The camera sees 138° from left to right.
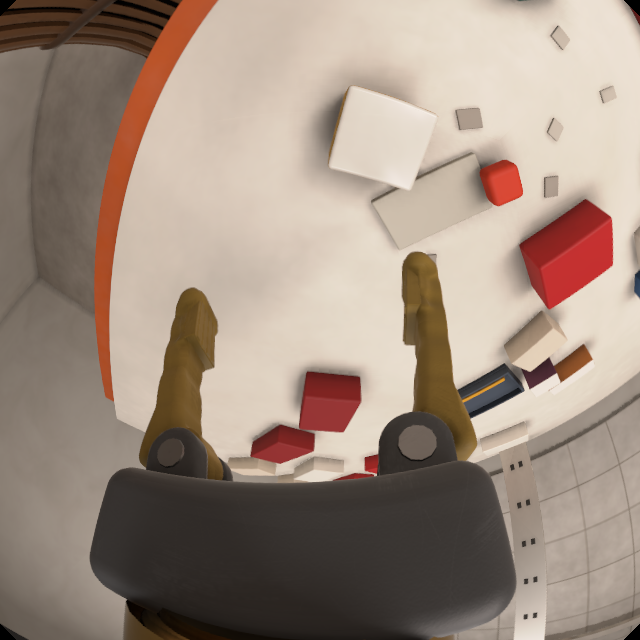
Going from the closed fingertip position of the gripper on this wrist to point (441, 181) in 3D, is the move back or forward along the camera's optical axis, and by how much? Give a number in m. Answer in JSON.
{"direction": "forward", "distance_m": 0.062}

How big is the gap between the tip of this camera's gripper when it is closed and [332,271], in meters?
0.157

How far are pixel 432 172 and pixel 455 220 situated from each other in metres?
0.055

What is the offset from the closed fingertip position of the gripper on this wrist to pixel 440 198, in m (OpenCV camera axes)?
(0.119, -0.096, 0.074)

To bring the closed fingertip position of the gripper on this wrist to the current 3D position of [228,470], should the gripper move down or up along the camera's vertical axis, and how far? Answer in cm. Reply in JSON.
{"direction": "down", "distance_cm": 6.4}

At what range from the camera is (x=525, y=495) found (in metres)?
0.608

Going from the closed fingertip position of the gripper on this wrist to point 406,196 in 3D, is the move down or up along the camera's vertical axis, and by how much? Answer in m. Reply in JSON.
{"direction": "up", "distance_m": 0.095}

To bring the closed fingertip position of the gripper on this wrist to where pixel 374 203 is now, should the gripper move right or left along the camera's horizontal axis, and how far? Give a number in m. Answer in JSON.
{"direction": "right", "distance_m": 0.058}

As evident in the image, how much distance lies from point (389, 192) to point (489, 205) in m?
0.103

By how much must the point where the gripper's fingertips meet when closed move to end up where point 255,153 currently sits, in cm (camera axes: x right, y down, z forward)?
(-4.7, -13.0, 6.2)

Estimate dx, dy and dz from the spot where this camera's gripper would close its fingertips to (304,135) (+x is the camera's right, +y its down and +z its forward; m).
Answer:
(-0.004, -0.139, 0.050)

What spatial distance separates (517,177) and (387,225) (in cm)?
13.2

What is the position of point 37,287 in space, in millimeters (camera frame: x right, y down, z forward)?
(-2348, -270, 1294)

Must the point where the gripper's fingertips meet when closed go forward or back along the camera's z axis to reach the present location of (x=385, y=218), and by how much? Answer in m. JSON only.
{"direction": "forward", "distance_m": 0.094}

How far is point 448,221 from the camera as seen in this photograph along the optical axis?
8.81 inches

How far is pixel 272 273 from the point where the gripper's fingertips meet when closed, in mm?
166

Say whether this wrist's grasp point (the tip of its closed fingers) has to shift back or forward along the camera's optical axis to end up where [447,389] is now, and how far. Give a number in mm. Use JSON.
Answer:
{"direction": "back", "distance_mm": 70}

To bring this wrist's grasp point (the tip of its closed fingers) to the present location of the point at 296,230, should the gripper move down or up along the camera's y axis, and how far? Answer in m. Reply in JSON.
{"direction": "up", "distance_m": 0.073}

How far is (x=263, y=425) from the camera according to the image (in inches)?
24.07

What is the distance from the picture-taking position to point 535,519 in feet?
1.702
